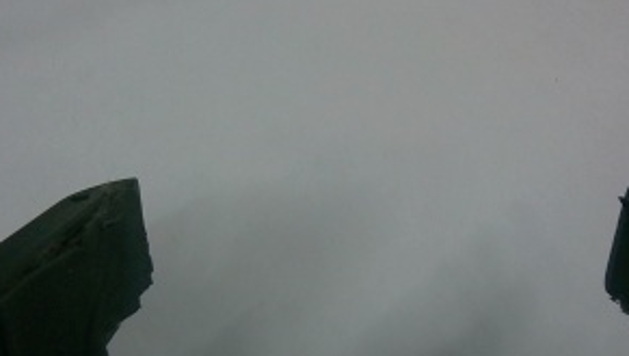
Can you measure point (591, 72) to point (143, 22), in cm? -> Approx. 19.1 centimetres.
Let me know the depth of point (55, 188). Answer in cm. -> Approx. 13.4 centimetres.
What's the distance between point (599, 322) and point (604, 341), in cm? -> Approx. 0.6 centimetres.
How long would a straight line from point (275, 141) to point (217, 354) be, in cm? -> Approx. 7.0 centimetres.
